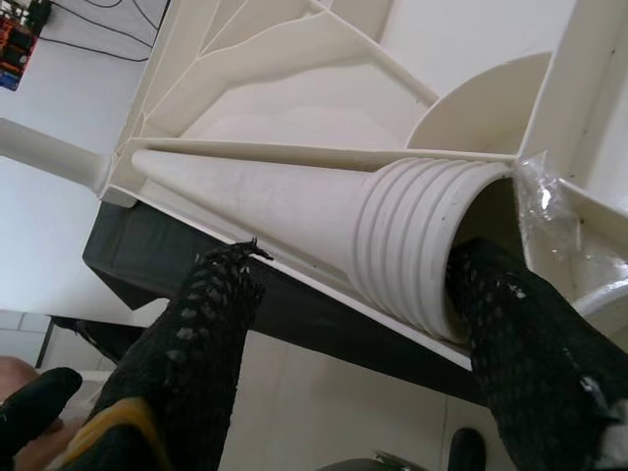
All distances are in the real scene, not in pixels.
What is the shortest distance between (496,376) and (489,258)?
0.022 metres

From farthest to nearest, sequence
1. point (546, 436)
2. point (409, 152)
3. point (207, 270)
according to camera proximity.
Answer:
1. point (409, 152)
2. point (207, 270)
3. point (546, 436)

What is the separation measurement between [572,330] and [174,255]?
301 mm

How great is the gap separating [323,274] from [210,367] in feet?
0.225

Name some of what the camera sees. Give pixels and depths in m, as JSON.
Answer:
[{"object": "ribbed tube", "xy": [412, 245], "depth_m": 0.085}]

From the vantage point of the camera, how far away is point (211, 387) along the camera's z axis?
6.7 centimetres

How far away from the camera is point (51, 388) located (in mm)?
270

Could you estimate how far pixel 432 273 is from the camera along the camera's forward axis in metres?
0.083

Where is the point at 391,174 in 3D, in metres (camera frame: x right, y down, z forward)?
(0.020, -0.013, 0.099)

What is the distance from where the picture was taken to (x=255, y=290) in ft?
0.316

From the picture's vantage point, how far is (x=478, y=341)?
3.01 inches

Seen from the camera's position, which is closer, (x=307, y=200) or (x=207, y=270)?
(x=207, y=270)

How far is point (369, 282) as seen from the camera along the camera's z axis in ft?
0.330

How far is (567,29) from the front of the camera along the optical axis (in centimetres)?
9.3

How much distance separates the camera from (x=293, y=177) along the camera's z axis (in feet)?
0.459

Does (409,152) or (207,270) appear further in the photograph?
(409,152)

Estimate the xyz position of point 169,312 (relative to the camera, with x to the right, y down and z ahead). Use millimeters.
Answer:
(-26, 15, 72)

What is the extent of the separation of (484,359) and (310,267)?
7.1cm
